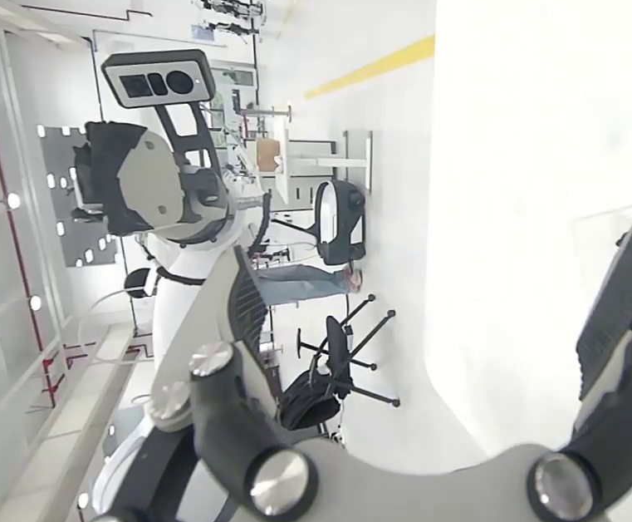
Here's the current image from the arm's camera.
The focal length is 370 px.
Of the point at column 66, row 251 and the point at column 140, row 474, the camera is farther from the point at column 66, row 251.
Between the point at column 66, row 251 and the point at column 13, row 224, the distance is 0.73 m.
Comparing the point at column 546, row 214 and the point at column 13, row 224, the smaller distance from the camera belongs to the point at column 546, row 214.
